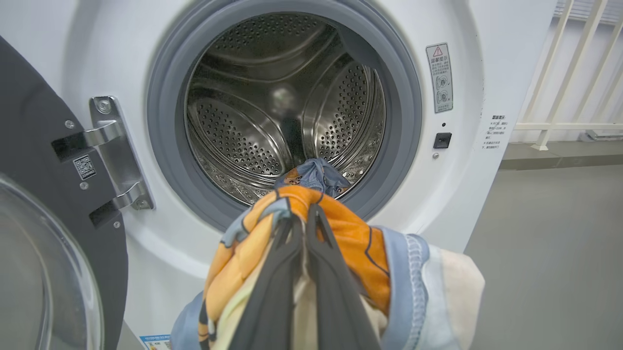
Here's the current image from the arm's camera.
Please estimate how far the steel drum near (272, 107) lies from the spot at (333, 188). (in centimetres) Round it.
~29 centimetres
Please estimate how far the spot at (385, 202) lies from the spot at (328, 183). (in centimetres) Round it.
~13 centimetres
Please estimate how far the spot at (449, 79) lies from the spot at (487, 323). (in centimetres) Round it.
~60 centimetres
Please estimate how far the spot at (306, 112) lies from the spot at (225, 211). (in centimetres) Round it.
~38 centimetres
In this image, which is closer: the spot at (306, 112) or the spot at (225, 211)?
the spot at (225, 211)
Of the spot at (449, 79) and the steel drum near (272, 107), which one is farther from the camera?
the steel drum near (272, 107)
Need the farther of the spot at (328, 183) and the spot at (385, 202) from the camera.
the spot at (328, 183)
